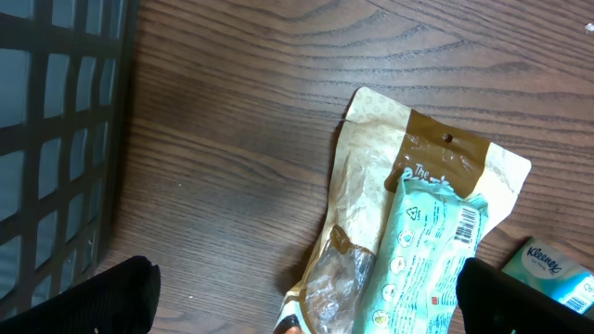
Operator: To push the barcode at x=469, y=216 off the nearer of the photo's left and right edges, which side of it do I poke, right or left?
Robot: Left
Operator: Does moving the barcode to the image centre require increasing its x-coordinate?
Robot: No
